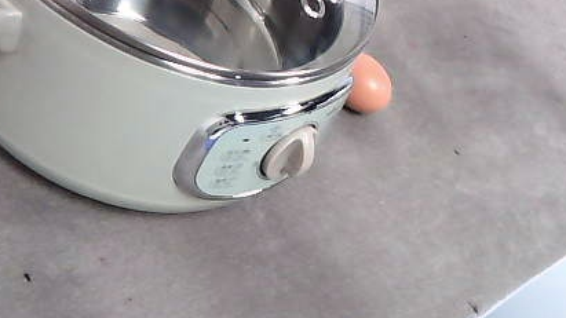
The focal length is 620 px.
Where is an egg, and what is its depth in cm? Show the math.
Pixel: (372, 84)
Endpoints: (366, 114), (376, 61)
Size in the image = sqrt((376 - 366)**2 + (114 - 61)**2) = 54 px
Physical size ~ 4.6 cm
Depth = focal length * physical size / size in the image = 620 * 4.6 / 54 = 52.8 cm
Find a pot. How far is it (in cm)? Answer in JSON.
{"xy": [154, 53], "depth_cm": 27.9}
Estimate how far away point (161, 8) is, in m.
0.469
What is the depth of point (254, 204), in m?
0.445
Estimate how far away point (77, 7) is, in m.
0.272
